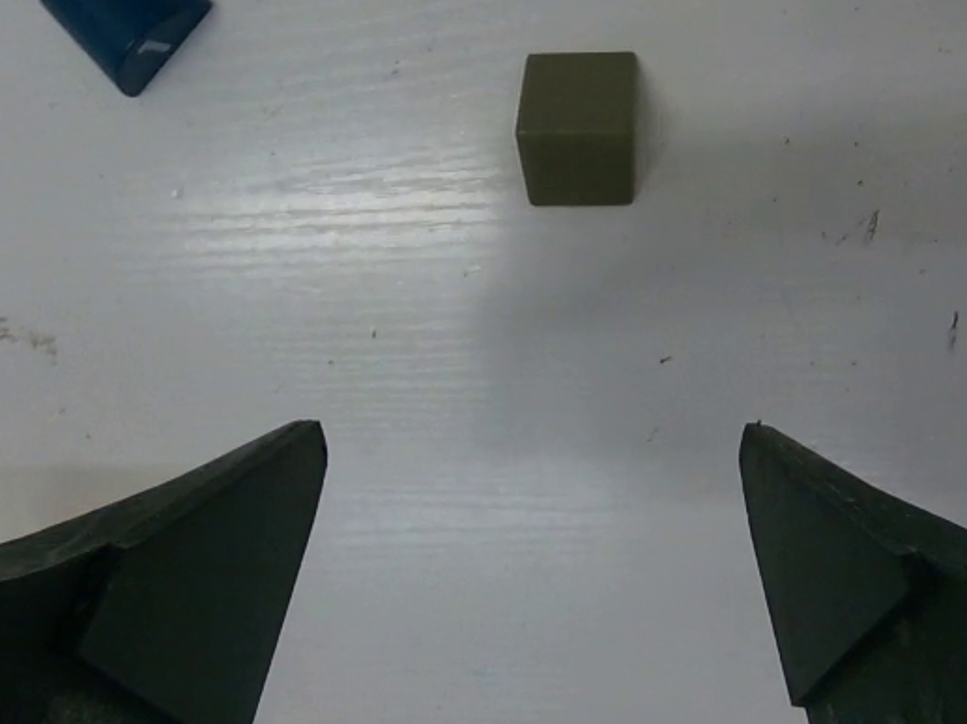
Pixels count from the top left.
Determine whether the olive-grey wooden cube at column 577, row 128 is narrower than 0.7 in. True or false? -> False
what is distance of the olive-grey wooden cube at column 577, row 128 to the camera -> 7 in
